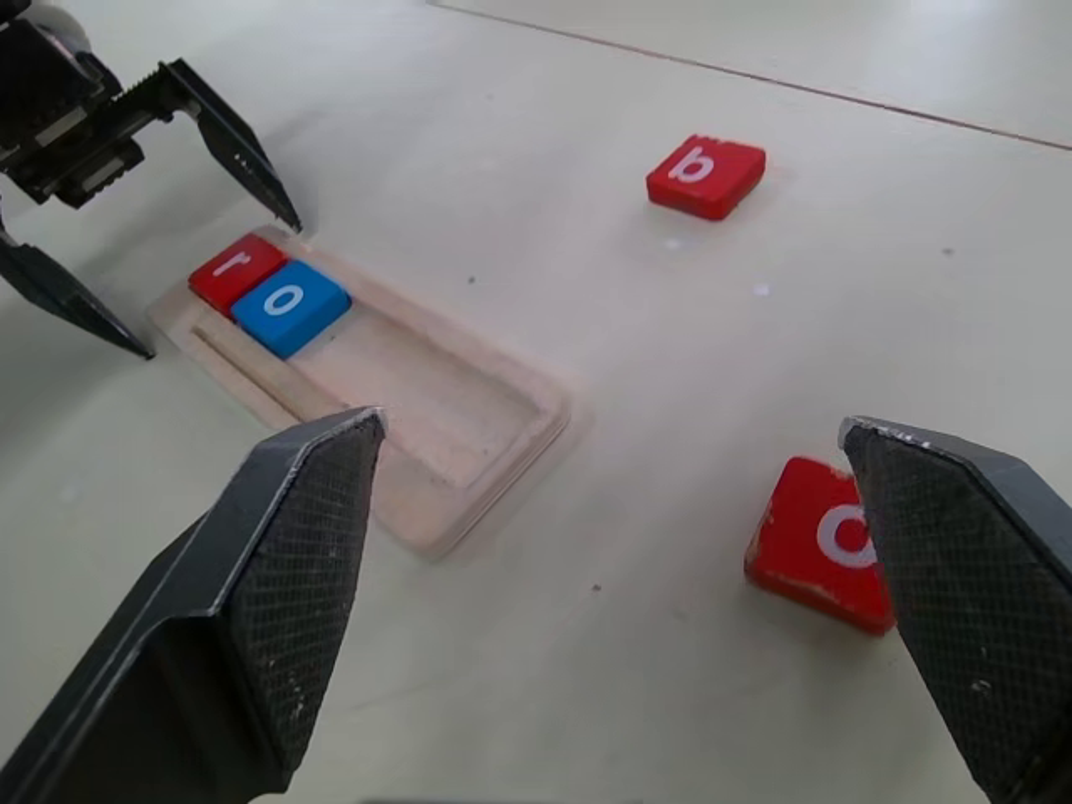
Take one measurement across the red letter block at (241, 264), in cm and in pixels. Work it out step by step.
True size ≈ 3.3 cm
Opposite edges: (206, 301), (265, 241)
Size in the image = √((265 - 206)² + (301 - 241)²) = 84 px
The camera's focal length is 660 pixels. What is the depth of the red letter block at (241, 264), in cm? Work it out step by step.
Distance = focal length · true size / size in the image = 660 · 3.3 / 84 = 25.9 cm
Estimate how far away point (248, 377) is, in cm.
21.9
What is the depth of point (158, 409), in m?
0.219
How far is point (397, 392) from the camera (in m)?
0.204
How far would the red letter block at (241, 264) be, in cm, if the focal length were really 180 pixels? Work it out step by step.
Distance = focal length · true size / size in the image = 180 · 3.3 / 84 = 7.1 cm
